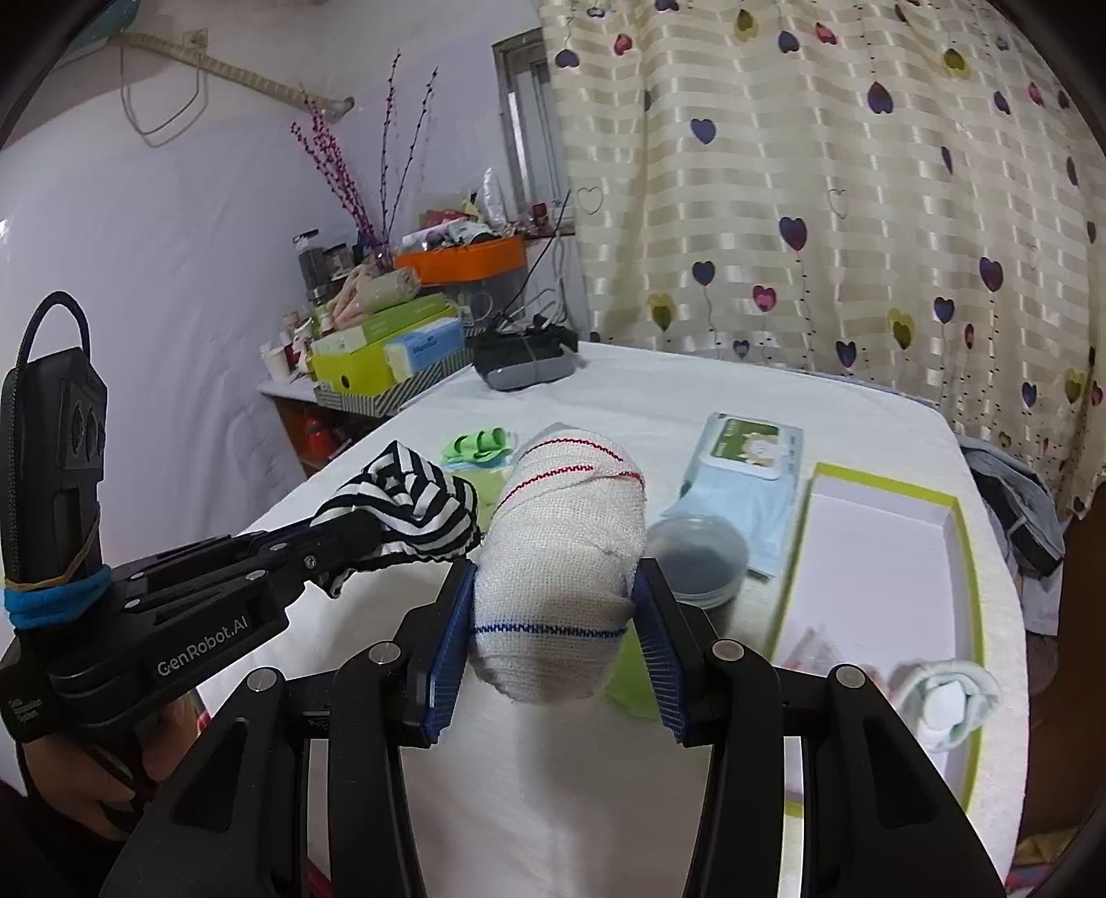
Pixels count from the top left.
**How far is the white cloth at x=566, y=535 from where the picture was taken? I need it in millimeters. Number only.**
106

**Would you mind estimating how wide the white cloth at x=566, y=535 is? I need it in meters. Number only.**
0.040

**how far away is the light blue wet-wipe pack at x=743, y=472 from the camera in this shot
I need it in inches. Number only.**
10.8

